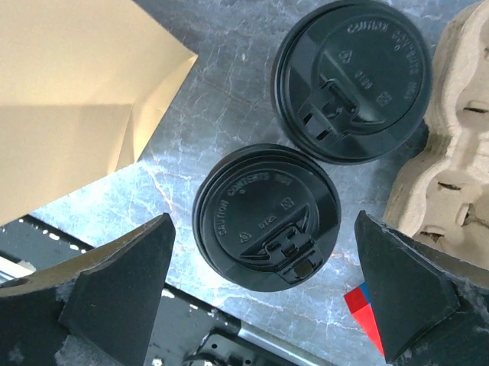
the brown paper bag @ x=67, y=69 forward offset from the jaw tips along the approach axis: 36 millimeters
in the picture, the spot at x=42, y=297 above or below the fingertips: below
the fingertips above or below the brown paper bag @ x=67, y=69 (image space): below
